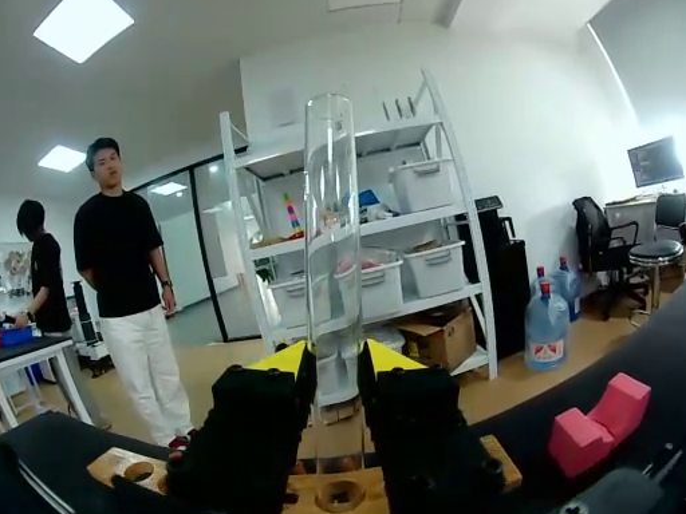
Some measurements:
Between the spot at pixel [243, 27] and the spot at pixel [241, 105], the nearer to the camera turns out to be the spot at pixel [243, 27].
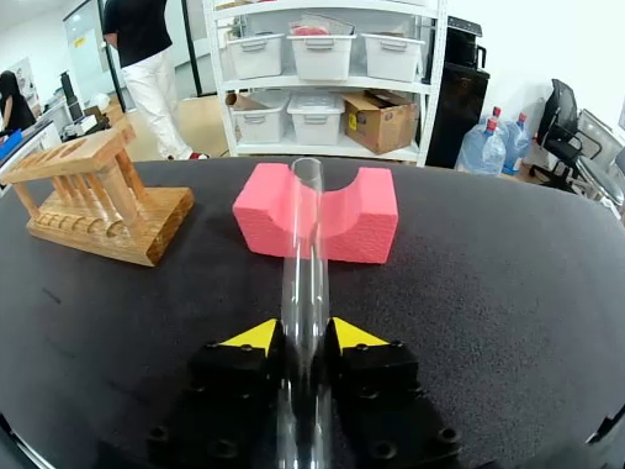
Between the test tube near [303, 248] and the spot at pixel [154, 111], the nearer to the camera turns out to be the test tube near [303, 248].
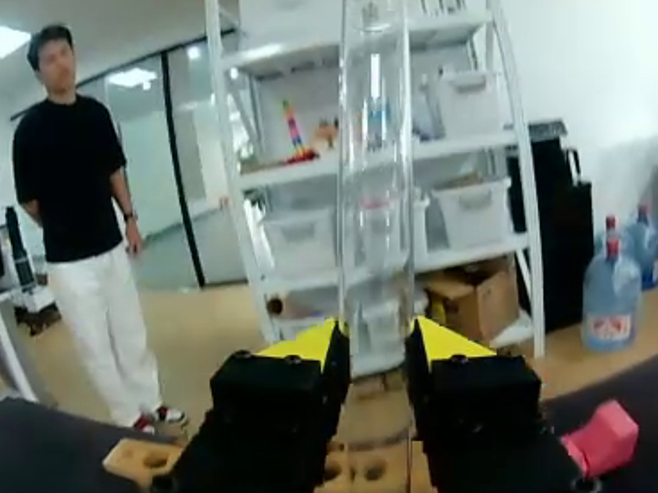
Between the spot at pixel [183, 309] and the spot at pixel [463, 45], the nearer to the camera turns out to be the spot at pixel [463, 45].
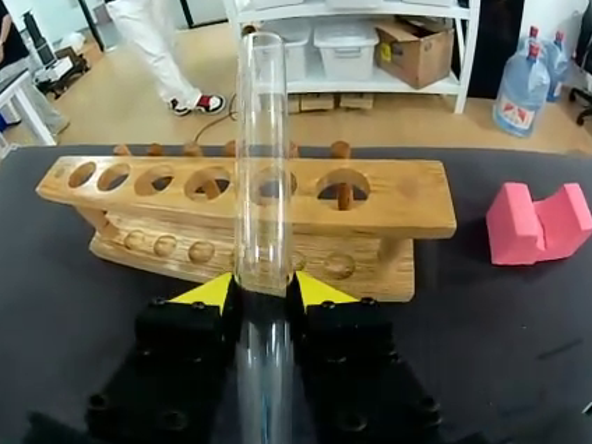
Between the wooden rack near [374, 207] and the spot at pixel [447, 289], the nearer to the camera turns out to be the wooden rack near [374, 207].
